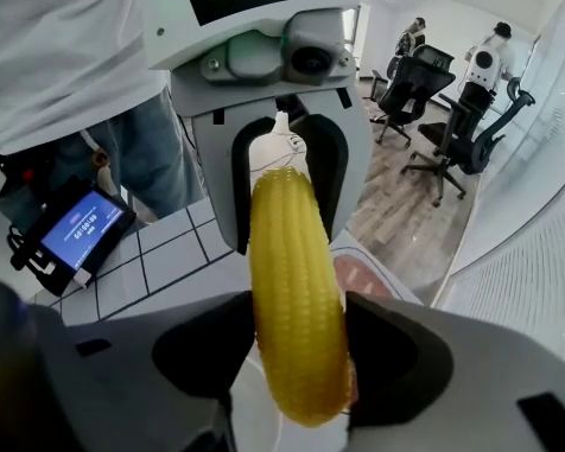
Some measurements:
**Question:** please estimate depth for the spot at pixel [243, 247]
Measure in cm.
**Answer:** ~12.6 cm

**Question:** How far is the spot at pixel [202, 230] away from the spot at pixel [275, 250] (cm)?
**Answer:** ~13.1 cm

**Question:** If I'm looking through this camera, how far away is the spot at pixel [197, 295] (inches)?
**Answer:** ~6.1 in

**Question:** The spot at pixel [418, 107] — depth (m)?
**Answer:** ~1.120 m

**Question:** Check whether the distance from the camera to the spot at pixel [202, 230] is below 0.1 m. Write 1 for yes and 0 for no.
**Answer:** 0

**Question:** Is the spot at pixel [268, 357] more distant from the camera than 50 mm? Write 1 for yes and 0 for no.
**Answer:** 1

